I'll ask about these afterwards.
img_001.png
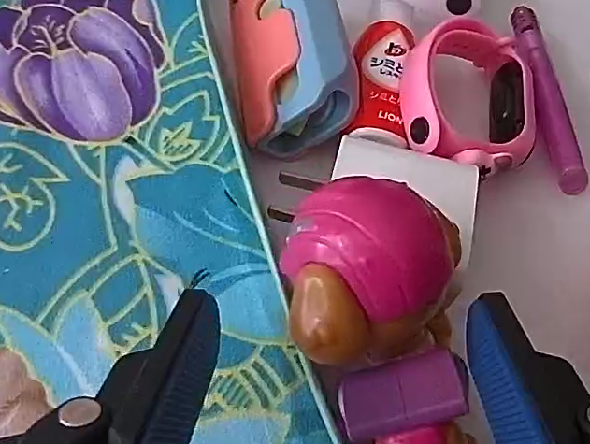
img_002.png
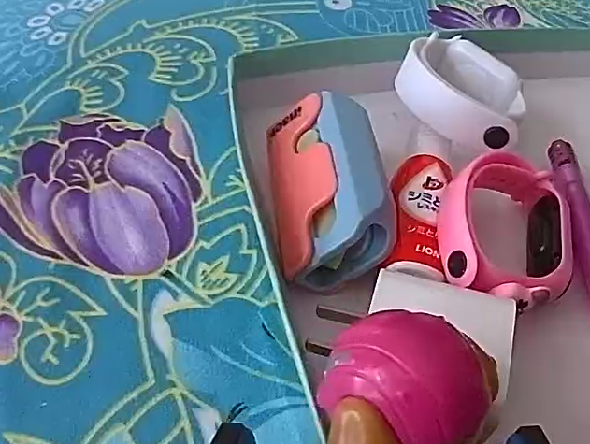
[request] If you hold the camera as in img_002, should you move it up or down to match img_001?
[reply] Down
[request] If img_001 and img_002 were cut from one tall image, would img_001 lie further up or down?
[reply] Down
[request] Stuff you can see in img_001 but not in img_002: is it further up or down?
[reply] Down
